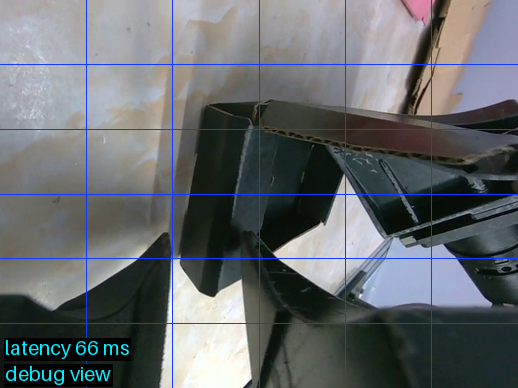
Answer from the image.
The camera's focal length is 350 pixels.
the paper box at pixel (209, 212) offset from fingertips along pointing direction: 1.3cm.
